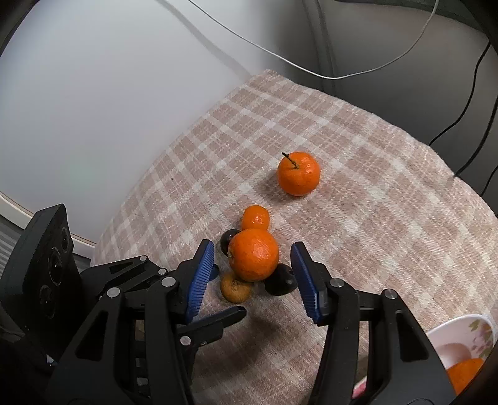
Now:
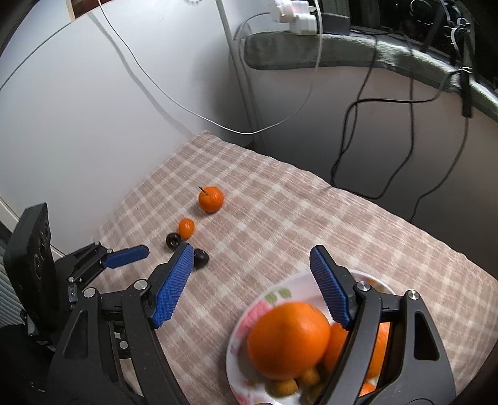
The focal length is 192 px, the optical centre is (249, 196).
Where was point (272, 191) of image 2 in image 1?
[392, 171]
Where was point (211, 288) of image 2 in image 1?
[296, 328]
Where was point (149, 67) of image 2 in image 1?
out of view
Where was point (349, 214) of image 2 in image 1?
[475, 222]
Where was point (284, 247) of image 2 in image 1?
[409, 268]
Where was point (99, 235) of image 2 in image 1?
[120, 218]
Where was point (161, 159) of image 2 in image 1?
[206, 107]
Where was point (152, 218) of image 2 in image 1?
[194, 196]
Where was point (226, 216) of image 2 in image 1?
[325, 206]
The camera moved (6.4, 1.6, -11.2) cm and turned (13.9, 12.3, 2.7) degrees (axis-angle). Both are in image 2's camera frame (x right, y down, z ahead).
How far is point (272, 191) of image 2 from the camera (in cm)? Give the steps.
In image 1: (392, 171)
Lens distortion: too large to triangulate
Estimated depth ~ 27.5 cm
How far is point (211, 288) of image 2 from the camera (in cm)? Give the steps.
In image 1: (296, 328)
Lens distortion: too large to triangulate
Estimated depth ~ 20.7 cm
